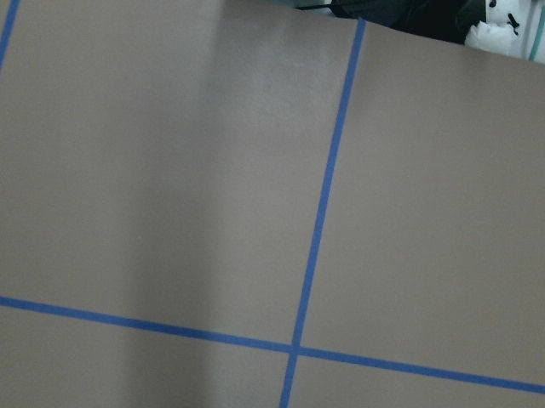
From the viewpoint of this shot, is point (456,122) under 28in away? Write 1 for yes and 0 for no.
1
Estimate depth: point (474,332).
18.3in
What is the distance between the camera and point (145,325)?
17.3in
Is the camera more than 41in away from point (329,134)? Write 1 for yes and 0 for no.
0
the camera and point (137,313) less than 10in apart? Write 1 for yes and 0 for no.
0
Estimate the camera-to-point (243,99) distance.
18.2in
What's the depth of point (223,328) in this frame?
17.5in
